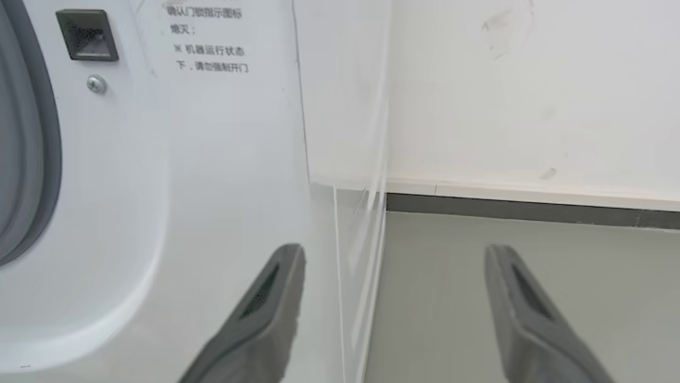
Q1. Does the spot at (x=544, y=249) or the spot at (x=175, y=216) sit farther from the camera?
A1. The spot at (x=544, y=249)

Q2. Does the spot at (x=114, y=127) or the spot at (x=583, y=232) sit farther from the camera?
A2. The spot at (x=583, y=232)

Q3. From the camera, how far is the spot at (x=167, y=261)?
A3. Roughly 26 centimetres

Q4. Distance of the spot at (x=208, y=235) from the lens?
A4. Roughly 24 centimetres

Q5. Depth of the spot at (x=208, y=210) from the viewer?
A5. Roughly 24 centimetres

